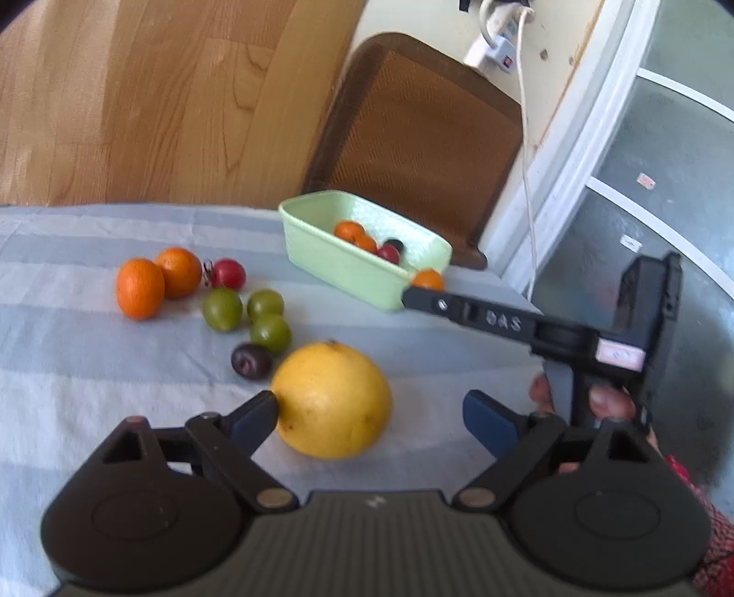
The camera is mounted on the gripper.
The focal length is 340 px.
camera proximity the red tomato at (228, 274) vs the big yellow grapefruit at (331, 401): the big yellow grapefruit
camera proximity the spot at pixel (463, 205) vs the dark plum at (251, 362): the dark plum at (251, 362)
camera proximity the spot at pixel (453, 99) vs the spot at pixel (137, 312): the spot at pixel (137, 312)
camera proximity the spot at pixel (587, 443) vs the spot at pixel (604, 311): the spot at pixel (587, 443)
camera proximity the spot at pixel (108, 459) vs the spot at pixel (180, 120): the spot at pixel (108, 459)
